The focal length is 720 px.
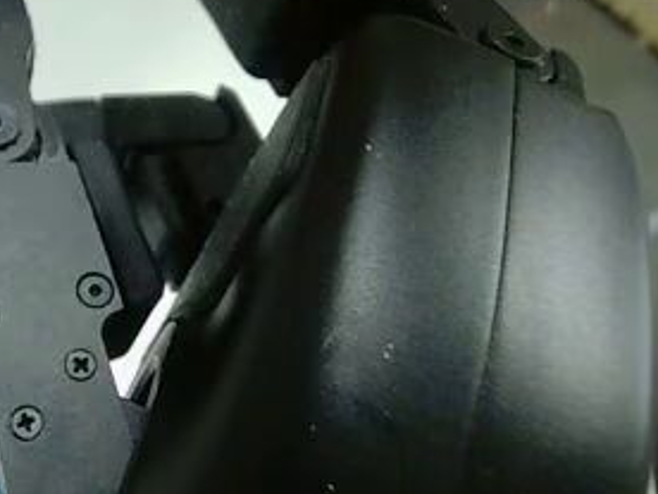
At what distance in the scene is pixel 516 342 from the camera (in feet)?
0.223

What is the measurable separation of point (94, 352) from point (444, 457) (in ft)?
0.118

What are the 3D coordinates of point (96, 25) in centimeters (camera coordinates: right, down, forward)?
(-10.9, -10.7, 32.4)

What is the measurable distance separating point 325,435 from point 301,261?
1.5 cm

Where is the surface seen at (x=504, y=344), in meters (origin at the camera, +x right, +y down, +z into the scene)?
(0.014, 0.008, 0.067)

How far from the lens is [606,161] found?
82 mm

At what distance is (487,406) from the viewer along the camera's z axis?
6.5 centimetres

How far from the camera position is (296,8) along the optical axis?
9.4 centimetres

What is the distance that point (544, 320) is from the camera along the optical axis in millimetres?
70

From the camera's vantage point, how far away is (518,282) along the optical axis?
71 mm

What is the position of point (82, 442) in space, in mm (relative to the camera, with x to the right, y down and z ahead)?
(-24, 20, 71)

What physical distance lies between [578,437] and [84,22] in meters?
0.310

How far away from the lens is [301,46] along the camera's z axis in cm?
9.9

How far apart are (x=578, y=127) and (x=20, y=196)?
6.1cm

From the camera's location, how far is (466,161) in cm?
7.5

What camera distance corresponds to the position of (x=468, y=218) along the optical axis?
0.236 ft
